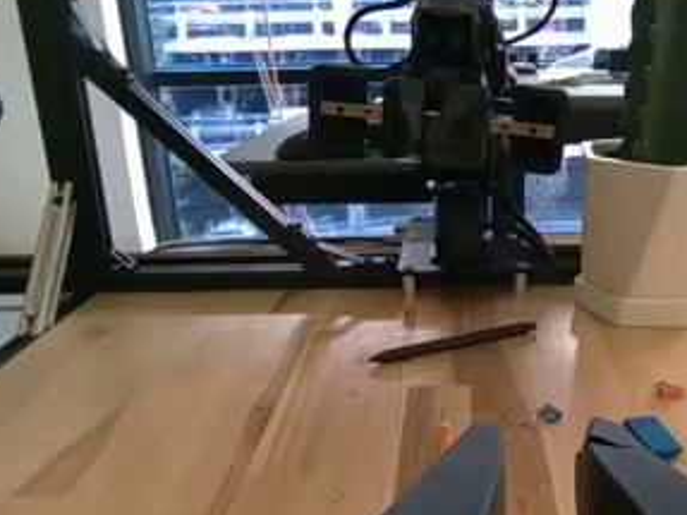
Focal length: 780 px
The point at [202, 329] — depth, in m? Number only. 0.693
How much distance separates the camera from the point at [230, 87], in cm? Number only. 356.7
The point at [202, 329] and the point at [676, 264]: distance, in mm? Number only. 404
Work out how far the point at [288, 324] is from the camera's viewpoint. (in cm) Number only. 69.1
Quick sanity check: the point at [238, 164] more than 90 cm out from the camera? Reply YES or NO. YES
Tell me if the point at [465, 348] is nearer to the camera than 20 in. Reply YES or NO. NO
